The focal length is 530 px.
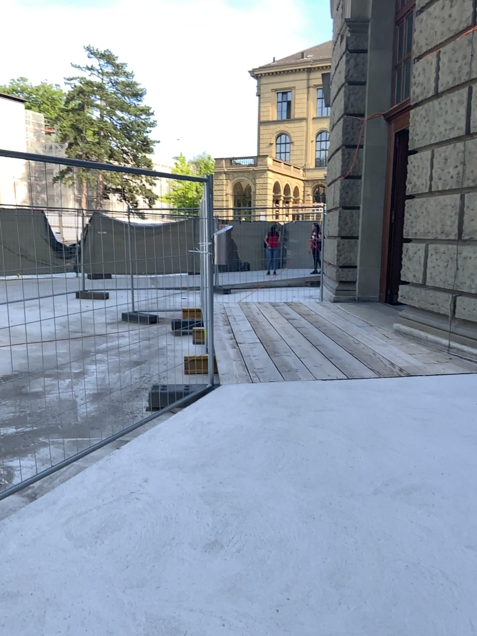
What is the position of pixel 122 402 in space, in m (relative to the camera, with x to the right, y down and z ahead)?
(-1.00, 0.79, 4.59)

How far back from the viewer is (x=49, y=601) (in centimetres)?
209

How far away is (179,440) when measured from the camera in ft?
11.5

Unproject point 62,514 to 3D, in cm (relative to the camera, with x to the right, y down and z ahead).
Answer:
(-89, 103, 267)

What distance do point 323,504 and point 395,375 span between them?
2361 millimetres

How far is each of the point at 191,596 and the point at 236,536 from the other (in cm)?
41

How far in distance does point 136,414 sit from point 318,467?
191 cm

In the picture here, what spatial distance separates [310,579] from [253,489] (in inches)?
28.7

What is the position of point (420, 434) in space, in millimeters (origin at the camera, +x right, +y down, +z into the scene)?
(1201, 815, 3484)

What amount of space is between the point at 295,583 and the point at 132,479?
3.95 feet

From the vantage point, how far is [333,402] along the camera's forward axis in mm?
4082

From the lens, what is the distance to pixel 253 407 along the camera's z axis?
4.03m

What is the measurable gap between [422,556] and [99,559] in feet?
4.62

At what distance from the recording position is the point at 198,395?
4.67m

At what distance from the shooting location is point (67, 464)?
3.41m

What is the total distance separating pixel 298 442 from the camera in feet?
11.2

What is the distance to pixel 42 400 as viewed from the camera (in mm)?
4480

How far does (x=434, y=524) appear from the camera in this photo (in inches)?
99.1
